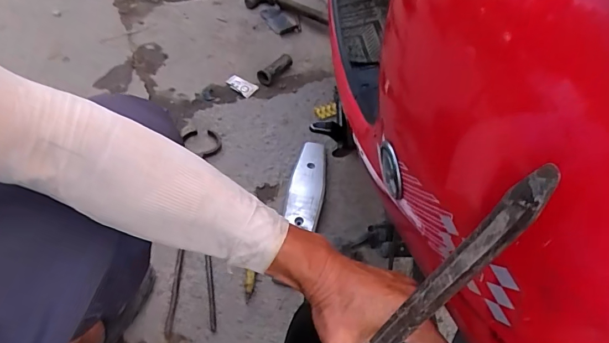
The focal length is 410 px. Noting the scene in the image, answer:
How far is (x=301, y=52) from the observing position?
1.210 meters

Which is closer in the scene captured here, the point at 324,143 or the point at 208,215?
the point at 208,215

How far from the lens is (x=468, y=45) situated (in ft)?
1.352

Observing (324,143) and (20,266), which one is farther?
(324,143)

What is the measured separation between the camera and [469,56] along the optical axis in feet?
1.367

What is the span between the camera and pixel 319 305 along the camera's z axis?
346 millimetres

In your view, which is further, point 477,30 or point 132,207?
point 477,30

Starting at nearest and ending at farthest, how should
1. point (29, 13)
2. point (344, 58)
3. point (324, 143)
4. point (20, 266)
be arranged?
point (20, 266), point (344, 58), point (324, 143), point (29, 13)

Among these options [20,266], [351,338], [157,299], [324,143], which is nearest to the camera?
[351,338]

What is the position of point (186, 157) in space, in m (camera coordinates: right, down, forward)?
(-0.100, -0.012, 0.347)

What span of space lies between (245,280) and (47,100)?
0.527 meters

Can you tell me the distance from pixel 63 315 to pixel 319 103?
0.810 metres

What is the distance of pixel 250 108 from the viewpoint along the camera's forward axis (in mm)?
1055

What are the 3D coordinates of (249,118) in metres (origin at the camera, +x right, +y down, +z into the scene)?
(-0.139, -0.133, 1.029)

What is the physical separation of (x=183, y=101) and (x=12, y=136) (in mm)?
794

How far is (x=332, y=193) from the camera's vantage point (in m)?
0.921

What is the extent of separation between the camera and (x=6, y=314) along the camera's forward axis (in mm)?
373

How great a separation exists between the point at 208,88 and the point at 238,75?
0.091 metres

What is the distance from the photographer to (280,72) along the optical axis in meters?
1.117

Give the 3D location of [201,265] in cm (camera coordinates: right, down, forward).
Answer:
(-19.7, 18.0, 77.4)

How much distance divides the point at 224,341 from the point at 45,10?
3.352 feet

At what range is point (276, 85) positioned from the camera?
1.106 meters

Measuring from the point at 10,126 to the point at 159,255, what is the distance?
545 mm
